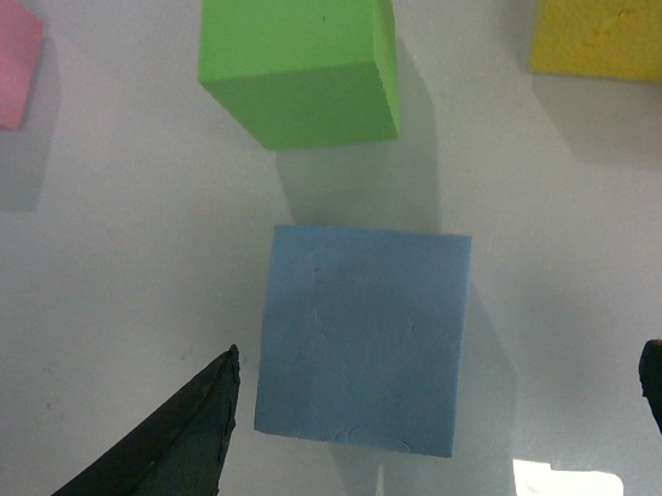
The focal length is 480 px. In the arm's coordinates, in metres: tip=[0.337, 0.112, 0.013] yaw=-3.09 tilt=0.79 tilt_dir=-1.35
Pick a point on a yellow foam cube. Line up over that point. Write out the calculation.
Yellow foam cube: pixel (633, 9)
Going straight down, the gripper lands at: (427, 361)
Offset right in the picture ~ 0.070 m
Offset up in the picture ~ 0.119 m
Picture right, in the arm's axes = (cos(yaw), sin(yaw)) = (cos(-3.09), sin(-3.09)) = (-0.999, -0.052)
Picture up, in the arm's axes = (-sin(yaw), cos(yaw)) = (0.052, -0.999)
Move = offset right * picture right + offset up * picture up = 0.070 * (-0.999, -0.052) + 0.119 * (0.052, -0.999) = (-0.064, -0.123) m
Goal = tip + move = (0.337, 0.112) + (-0.064, -0.123) = (0.273, -0.011) m
Distance to move = sqrt((-0.064)**2 + (-0.123)**2) = 0.139 m
Lined up already (within 0.02 m)? 0.139 >= 0.02, so no
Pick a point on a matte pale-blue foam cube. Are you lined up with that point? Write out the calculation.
Matte pale-blue foam cube: pixel (361, 334)
Going straight down, the gripper lands at: (427, 361)
Offset right in the picture ~ -0.018 m
Offset up in the picture ~ 0.007 m
Picture right, in the arm's axes = (cos(yaw), sin(yaw)) = (cos(-3.09), sin(-3.09)) = (-0.999, -0.052)
Picture up, in the arm's axes = (-sin(yaw), cos(yaw)) = (0.052, -0.999)
Move = offset right * picture right + offset up * picture up = -0.018 * (-0.999, -0.052) + 0.007 * (0.052, -0.999) = (0.018, -0.006) m
Goal = tip + move = (0.337, 0.112) + (0.018, -0.006) = (0.355, 0.106) m
Distance to move = sqrt(0.018**2 + (-0.006)**2) = 0.019 m
Lined up (within 0.02 m)? 0.019 < 0.02, so yes
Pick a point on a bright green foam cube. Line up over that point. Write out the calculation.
Bright green foam cube: pixel (301, 45)
Going straight down, the gripper lands at: (427, 361)
Offset right in the picture ~ -0.040 m
Offset up in the picture ~ 0.101 m
Picture right, in the arm's axes = (cos(yaw), sin(yaw)) = (cos(-3.09), sin(-3.09)) = (-0.999, -0.052)
Picture up, in the arm's axes = (-sin(yaw), cos(yaw)) = (0.052, -0.999)
Move = offset right * picture right + offset up * picture up = -0.040 * (-0.999, -0.052) + 0.101 * (0.052, -0.999) = (0.045, -0.099) m
Goal = tip + move = (0.337, 0.112) + (0.045, -0.099) = (0.382, 0.013) m
Distance to move = sqrt(0.045**2 + (-0.099)**2) = 0.109 m
Lined up already (within 0.02 m)? 0.109 >= 0.02, so no
